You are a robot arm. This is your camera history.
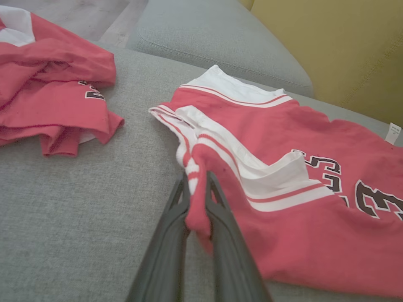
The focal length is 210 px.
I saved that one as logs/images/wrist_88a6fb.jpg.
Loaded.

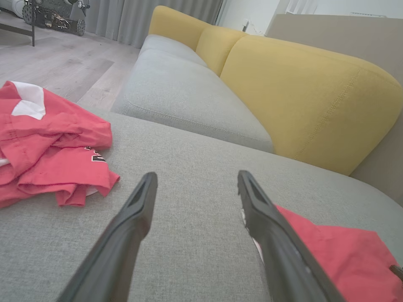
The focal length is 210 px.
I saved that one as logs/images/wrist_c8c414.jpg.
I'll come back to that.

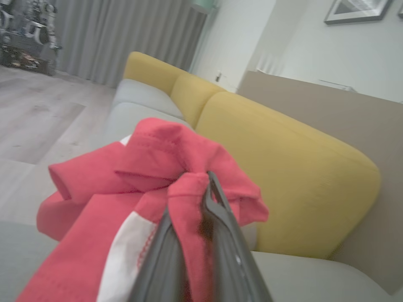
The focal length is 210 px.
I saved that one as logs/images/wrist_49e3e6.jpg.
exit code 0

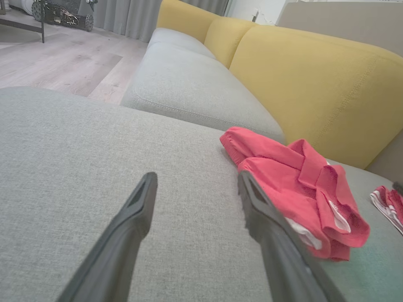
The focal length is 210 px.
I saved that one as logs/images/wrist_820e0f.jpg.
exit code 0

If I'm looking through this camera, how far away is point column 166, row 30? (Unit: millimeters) 2301 mm.
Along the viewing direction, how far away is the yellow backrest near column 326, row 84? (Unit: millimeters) 670 mm.
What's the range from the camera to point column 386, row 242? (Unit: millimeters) 302 mm.
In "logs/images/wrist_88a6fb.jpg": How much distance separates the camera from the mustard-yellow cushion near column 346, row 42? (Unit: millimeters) 598 mm.
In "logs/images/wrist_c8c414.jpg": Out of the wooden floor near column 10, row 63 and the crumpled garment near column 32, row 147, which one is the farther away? The wooden floor.
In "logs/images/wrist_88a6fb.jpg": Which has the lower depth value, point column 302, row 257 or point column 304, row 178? Point column 302, row 257.
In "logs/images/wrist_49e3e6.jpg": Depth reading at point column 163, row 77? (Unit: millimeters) 2620 mm.
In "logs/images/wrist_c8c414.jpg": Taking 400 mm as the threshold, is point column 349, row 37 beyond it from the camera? Yes.
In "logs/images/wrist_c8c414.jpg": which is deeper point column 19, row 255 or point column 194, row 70 Point column 194, row 70.
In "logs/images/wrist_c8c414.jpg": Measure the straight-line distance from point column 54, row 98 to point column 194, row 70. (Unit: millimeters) 951 mm.
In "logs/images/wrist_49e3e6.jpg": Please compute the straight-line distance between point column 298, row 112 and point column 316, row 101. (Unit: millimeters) 109 mm.
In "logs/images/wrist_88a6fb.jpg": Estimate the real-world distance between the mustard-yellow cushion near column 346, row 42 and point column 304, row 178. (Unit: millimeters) 624 mm.
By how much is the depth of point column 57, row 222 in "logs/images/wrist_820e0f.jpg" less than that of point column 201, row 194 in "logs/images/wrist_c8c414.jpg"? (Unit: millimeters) 104 mm.
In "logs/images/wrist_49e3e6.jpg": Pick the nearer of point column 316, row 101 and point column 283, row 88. Point column 316, row 101.
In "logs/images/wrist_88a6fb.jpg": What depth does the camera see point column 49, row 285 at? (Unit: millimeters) 105 mm.
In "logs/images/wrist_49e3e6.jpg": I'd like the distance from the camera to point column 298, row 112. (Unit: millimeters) 1152 mm.
